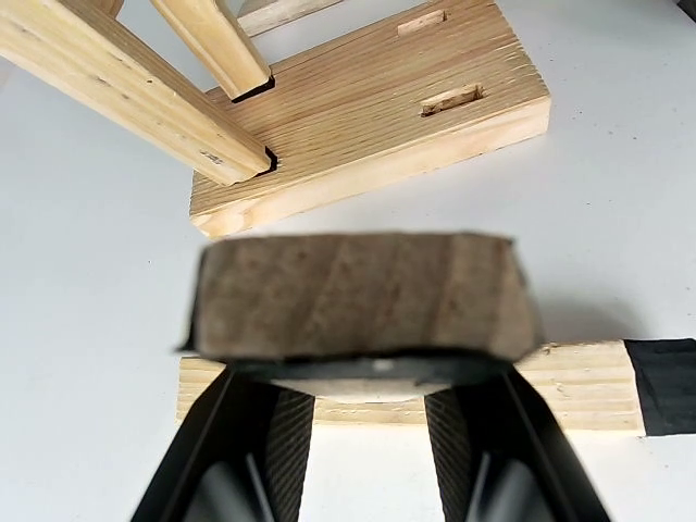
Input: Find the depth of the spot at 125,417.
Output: 20.3 centimetres
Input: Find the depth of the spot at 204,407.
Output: 6.1 centimetres
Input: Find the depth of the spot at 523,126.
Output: 19.6 centimetres
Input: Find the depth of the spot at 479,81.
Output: 19.7 centimetres
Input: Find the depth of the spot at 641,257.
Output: 15.4 centimetres
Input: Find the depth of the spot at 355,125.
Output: 21.0 centimetres
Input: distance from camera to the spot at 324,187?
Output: 21.1 centimetres
